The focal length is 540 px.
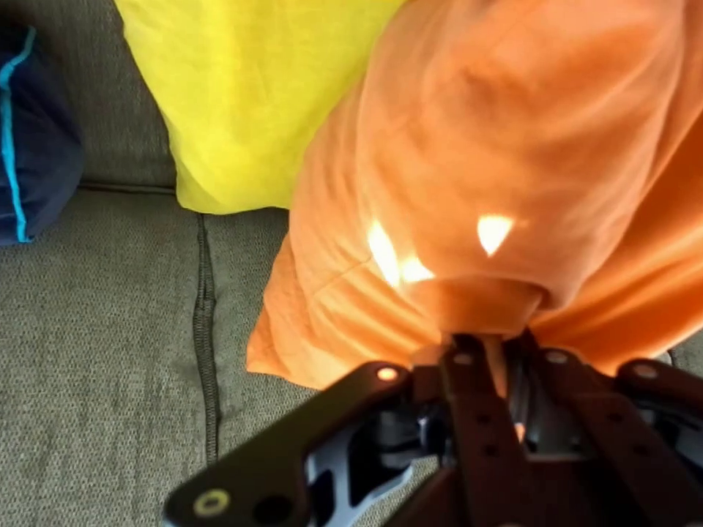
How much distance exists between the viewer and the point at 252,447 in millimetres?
98

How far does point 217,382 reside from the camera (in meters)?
0.52

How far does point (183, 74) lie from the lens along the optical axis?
380 millimetres

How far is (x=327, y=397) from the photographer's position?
11.3 cm

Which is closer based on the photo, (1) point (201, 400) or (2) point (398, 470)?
(2) point (398, 470)

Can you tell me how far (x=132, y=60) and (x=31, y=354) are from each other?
243 mm

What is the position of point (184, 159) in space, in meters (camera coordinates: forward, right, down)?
(0.457, -0.138, -0.086)

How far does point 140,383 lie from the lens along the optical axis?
45.0 centimetres

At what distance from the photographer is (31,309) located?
440 mm

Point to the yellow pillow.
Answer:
[257, 103]

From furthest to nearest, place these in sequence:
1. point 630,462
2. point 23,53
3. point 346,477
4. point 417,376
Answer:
1. point 23,53
2. point 417,376
3. point 346,477
4. point 630,462

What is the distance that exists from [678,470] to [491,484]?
0.097ft

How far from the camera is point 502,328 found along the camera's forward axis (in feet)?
0.48

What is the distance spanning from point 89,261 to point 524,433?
442 mm

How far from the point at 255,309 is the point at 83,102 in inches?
9.18

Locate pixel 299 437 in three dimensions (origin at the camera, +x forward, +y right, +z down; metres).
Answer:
(0.100, -0.010, 0.032)

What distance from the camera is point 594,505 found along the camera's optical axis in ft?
0.27

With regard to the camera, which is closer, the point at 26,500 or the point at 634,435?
the point at 634,435
